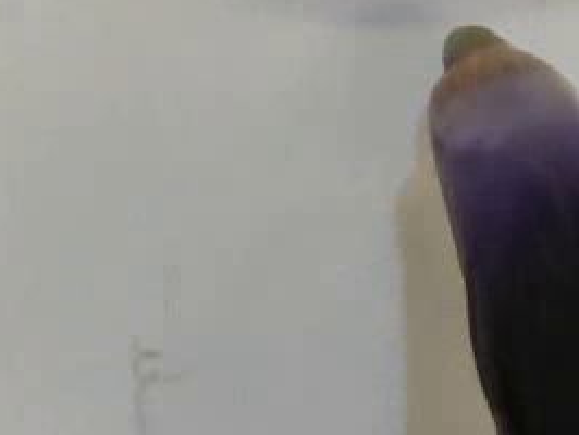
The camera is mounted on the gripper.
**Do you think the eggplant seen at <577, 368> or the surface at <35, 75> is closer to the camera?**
eggplant seen at <577, 368>

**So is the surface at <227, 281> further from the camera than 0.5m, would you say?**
No

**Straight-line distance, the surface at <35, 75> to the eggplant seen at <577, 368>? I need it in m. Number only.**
0.199

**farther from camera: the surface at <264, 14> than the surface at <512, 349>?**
Yes

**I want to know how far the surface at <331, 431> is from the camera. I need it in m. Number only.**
0.298

